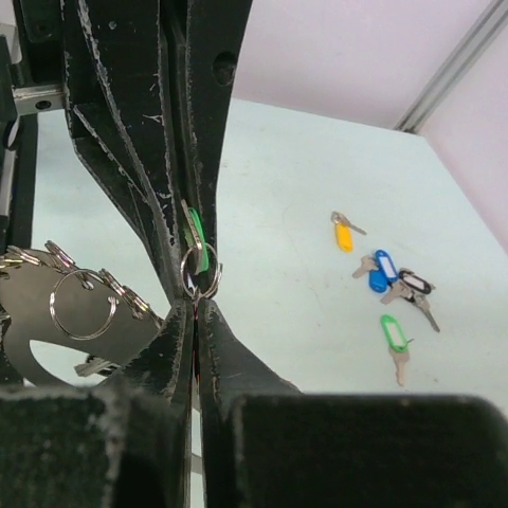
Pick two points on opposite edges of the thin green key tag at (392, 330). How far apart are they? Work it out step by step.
Real size ≈ 4.5 cm
Edges: (384, 316), (404, 352)
Apparent size = √((404 - 384)² + (352 - 316)²) = 41 px
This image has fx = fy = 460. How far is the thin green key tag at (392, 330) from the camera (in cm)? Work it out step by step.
Depth = focal length × real size / apparent size = 460 × 4.5 / 41 = 50.5 cm
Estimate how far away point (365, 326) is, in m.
0.52
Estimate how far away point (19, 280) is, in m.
0.15
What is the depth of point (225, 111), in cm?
13.7
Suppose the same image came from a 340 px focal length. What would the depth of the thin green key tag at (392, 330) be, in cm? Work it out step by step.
Depth = focal length × real size / apparent size = 340 × 4.5 / 41 = 37.3 cm
